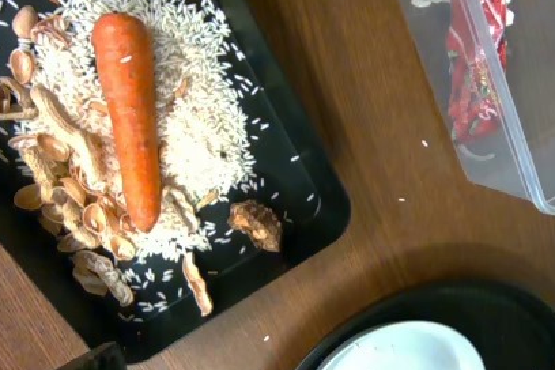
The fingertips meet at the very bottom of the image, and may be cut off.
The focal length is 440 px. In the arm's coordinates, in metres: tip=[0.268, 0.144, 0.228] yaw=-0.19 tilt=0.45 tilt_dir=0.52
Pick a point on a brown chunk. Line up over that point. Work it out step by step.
Brown chunk: pixel (255, 221)
Where the gripper would land: (229, 204)
Offset right in the image ≈ 0.015 m
Offset up in the image ≈ -0.010 m
Image right, in the arm's axes = (cos(yaw), sin(yaw)) = (cos(-0.19), sin(-0.19)) = (0.982, -0.189)
Image up, in the arm's axes = (-sin(yaw), cos(yaw)) = (0.189, 0.982)
Move = offset right × image right + offset up × image up = 0.015 × (0.982, -0.189) + (-0.010) × (0.189, 0.982) = (0.013, -0.013) m
Goal = tip + move = (0.268, 0.144) + (0.013, -0.013) = (0.281, 0.131) m
Distance to move = √(0.013² + (-0.013)²) = 0.018 m
Lined up already (within 0.02 m)? 0.018 < 0.02, so yes
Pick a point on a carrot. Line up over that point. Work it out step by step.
Carrot: pixel (121, 36)
Where the gripper would land: (229, 204)
Offset right in the image ≈ -0.060 m
Offset up in the image ≈ 0.104 m
Image right, in the arm's axes = (cos(yaw), sin(yaw)) = (cos(-0.19), sin(-0.19)) = (0.982, -0.189)
Image up, in the arm's axes = (-sin(yaw), cos(yaw)) = (0.189, 0.982)
Move = offset right × image right + offset up × image up = -0.060 × (0.982, -0.189) + 0.104 × (0.189, 0.982) = (-0.039, 0.113) m
Goal = tip + move = (0.268, 0.144) + (-0.039, 0.113) = (0.229, 0.257) m
Distance to move = √((-0.039)² + 0.113²) = 0.120 m
Lined up already (within 0.02 m)? 0.120 ≥ 0.02, so no
